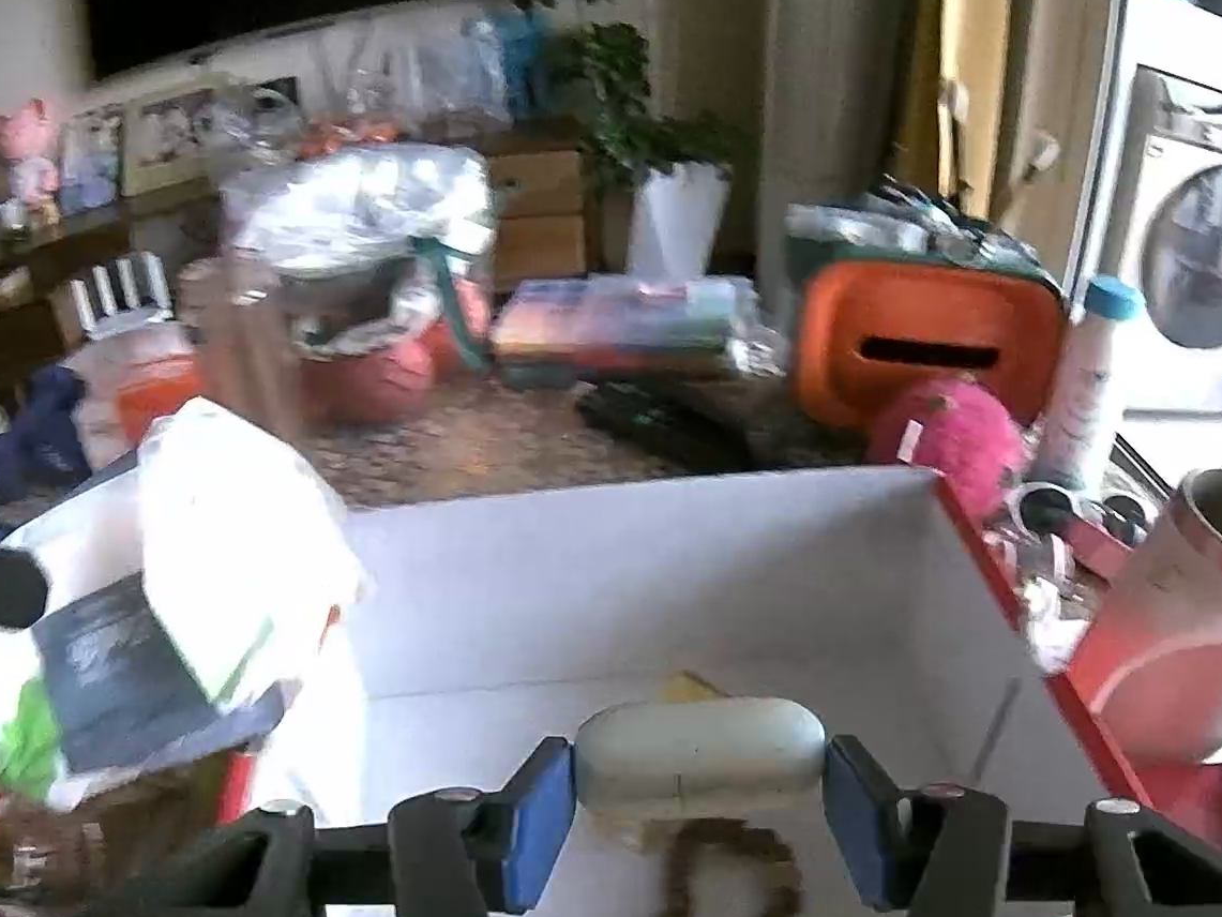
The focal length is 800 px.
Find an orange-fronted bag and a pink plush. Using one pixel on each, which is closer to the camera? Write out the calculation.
Orange-fronted bag: at (920, 344), depth ~ 50.5 cm
Pink plush: at (947, 435), depth ~ 45.8 cm
Compare the depths: 45.8 < 50.5
Answer: pink plush
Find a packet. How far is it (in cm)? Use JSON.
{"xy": [172, 590], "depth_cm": 13.9}
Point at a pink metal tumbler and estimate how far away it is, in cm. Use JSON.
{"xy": [1220, 622], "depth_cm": 27.0}
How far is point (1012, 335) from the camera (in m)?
0.496
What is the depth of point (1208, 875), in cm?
6.8
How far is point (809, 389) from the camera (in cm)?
52.8
